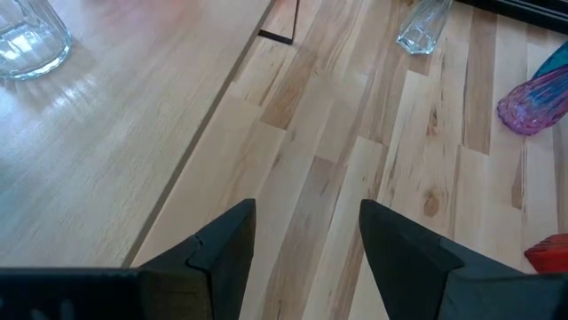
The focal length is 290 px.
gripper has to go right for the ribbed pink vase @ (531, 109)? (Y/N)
Y
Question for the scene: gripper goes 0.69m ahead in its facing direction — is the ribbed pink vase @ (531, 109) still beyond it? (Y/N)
N
